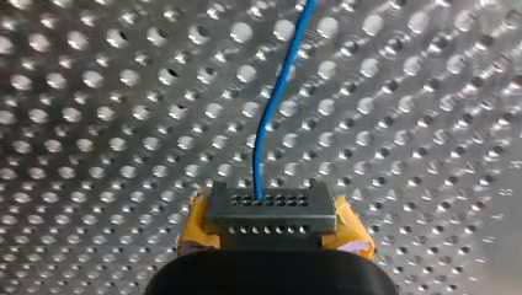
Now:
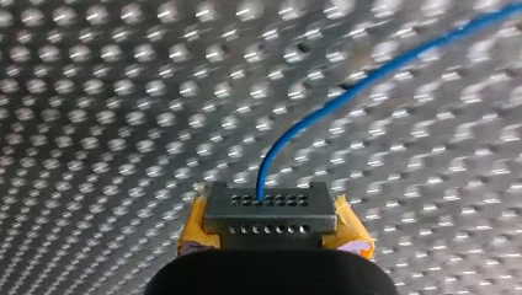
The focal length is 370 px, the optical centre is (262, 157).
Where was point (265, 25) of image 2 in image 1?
out of view
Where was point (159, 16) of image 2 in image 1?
out of view
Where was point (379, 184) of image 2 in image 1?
[71, 169]
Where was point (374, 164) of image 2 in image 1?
[56, 150]
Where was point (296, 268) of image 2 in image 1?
on the gripper
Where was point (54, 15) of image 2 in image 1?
out of view
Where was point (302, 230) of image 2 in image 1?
moved
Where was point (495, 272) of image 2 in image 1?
hidden
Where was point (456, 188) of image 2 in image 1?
[132, 167]
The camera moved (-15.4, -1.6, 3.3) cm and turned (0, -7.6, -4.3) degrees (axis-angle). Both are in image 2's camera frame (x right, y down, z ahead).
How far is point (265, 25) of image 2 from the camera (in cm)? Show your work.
In image 1: out of view, so can't triangulate
Estimated depth ≈ 17.3 cm
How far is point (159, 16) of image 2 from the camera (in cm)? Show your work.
In image 1: out of view, so can't triangulate
Estimated depth ≈ 18.2 cm
